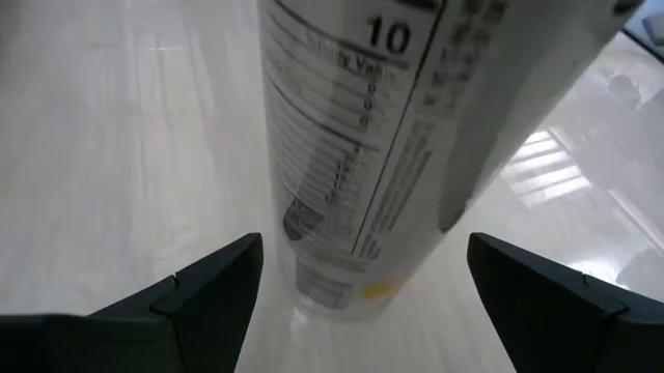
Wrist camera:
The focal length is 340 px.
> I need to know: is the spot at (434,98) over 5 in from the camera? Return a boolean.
false
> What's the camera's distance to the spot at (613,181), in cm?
It's roughly 22.0 cm from the lens.
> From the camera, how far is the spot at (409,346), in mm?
The depth is 141 mm.
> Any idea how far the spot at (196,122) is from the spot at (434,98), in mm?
Looks like 172 mm.
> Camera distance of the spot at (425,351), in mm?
I'd say 141 mm.
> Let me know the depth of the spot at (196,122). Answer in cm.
That's 19.3 cm.
